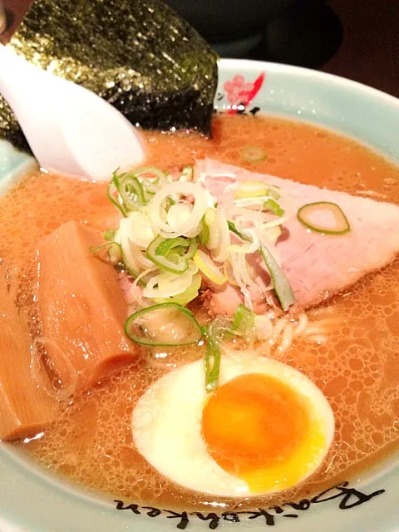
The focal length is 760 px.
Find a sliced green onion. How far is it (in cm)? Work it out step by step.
Position in the image: (164, 326)
Opposite edges: (125, 325), (200, 327)
Span in the image = √((200 - 125)² + (327 - 325)²) = 75 px
Physical span ≈ 2.2 cm
Distance = focal length × physical span / span in the image = 760 × 2.2 / 75 = 22.3 cm
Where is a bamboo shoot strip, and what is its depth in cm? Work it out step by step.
Position in the image: (81, 307)
Opposite edges: (65, 224), (95, 382)
Span in the image = √((95 - 65)² + (382 - 224)²) = 161 px
Physical span ≈ 4.5 cm
Distance = focal length × physical span / span in the image = 760 × 4.5 / 161 = 21.2 cm
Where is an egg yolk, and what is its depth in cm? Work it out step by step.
Position in the image: (262, 431)
Opposite edges: (214, 393), (310, 469)
Span in the image = √((310 - 214)² + (469 - 393)²) = 122 px
Physical span ≈ 3.1 cm
Distance = focal length × physical span / span in the image = 760 × 3.1 / 122 = 19.3 cm
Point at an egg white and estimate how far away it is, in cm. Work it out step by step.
Position in the image: (184, 422)
Opposite edges: (135, 444), (318, 389)
Span in the image = √((318 - 135)² + (444 - 389)²) = 191 px
Physical span ≈ 5.0 cm
Distance = focal length × physical span / span in the image = 760 × 5.0 / 191 = 19.9 cm
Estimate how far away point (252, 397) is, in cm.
20.0
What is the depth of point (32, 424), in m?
0.197
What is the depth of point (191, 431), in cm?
19.6
